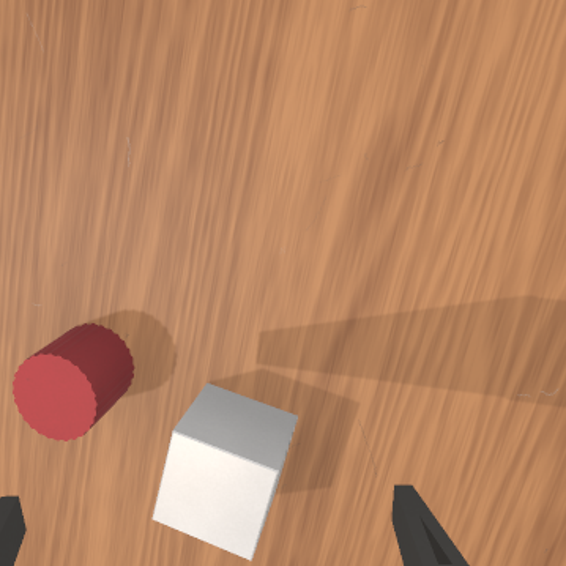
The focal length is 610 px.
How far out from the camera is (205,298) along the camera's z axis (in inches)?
6.56

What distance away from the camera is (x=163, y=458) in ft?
0.605

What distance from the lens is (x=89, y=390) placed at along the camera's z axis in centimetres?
15.5

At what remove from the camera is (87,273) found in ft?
0.564

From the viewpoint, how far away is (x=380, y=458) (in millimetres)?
170

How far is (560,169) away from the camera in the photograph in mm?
140

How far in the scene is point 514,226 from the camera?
146 millimetres

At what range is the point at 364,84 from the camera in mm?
143

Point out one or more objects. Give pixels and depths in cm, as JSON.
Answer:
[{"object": "block", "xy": [224, 469], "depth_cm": 14.8}, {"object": "cap", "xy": [73, 382], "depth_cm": 15.5}]
